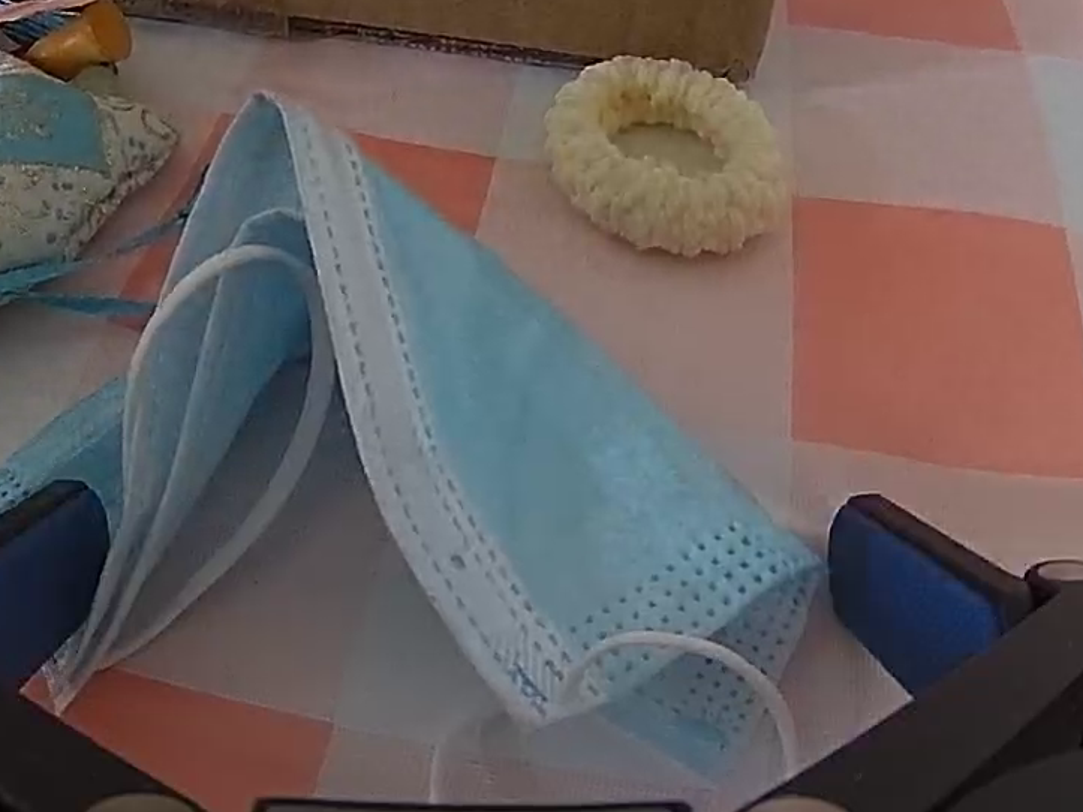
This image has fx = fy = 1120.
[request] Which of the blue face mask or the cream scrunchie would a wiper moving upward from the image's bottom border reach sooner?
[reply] The blue face mask
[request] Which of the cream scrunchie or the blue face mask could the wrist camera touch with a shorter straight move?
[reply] The blue face mask
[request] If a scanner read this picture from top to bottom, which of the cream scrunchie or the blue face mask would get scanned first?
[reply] The cream scrunchie
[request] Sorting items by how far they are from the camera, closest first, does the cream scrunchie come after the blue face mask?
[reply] Yes
